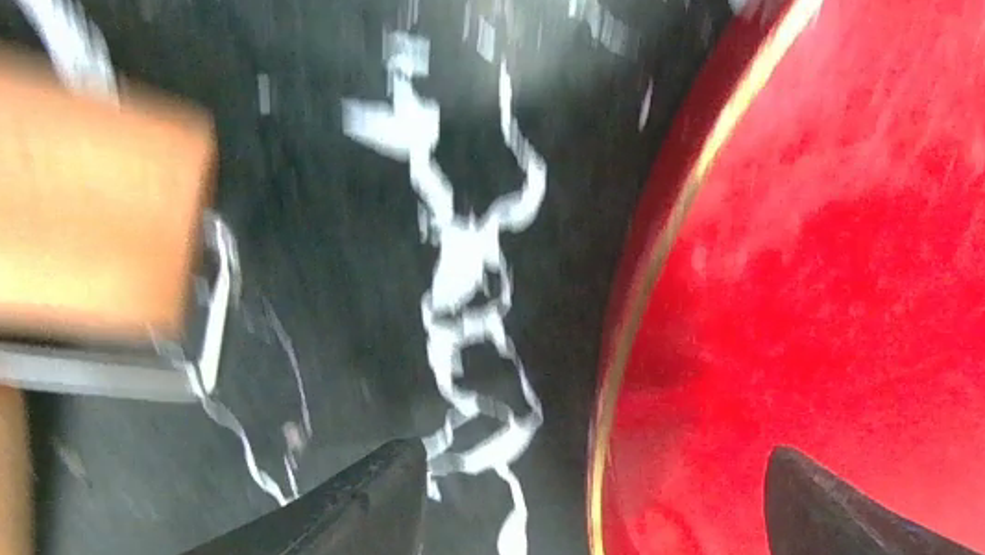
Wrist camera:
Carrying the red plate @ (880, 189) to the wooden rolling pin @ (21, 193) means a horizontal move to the left in the frame.
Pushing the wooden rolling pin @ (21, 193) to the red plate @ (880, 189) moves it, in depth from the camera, farther
